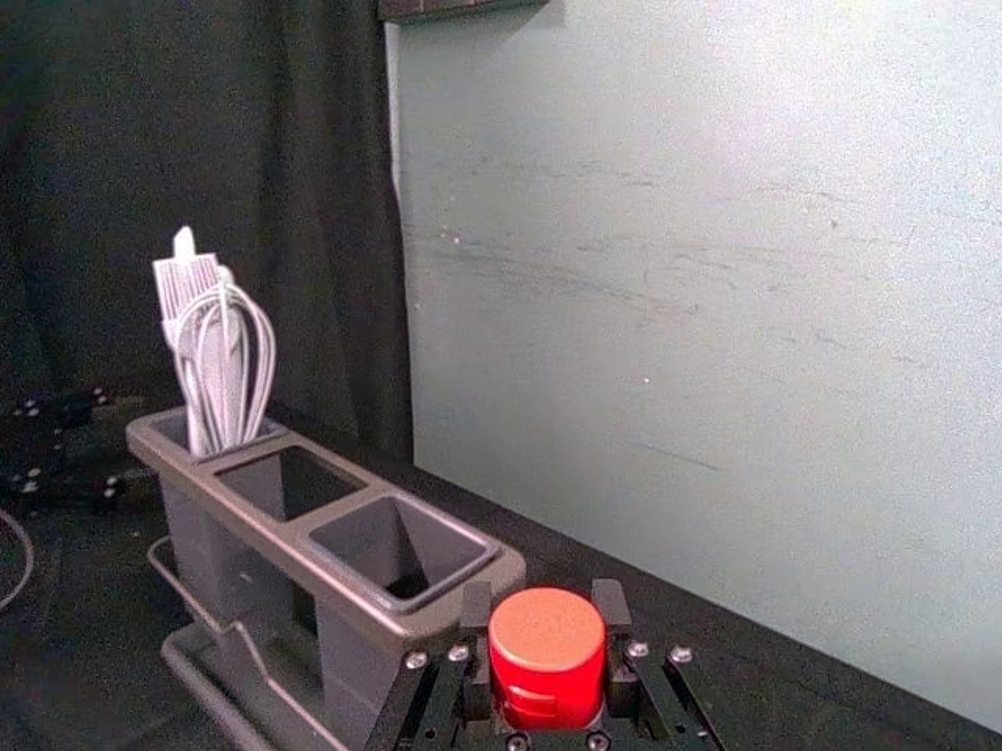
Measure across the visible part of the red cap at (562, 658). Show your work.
Actual size ≈ 2.5 cm
Edges: (489, 658), (606, 658)
Size in pixels = 606 − 489 = 117 px
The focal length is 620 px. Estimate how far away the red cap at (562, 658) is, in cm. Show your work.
Distance = focal length × actual size / size in pixels = 620 × 2.5 / 117 = 13.2 cm
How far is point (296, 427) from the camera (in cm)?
69.9
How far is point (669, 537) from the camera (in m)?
0.812
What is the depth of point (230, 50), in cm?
75.9
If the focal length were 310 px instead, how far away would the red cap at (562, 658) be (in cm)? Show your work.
Distance = focal length × actual size / size in pixels = 310 × 2.5 / 117 = 6.6 cm
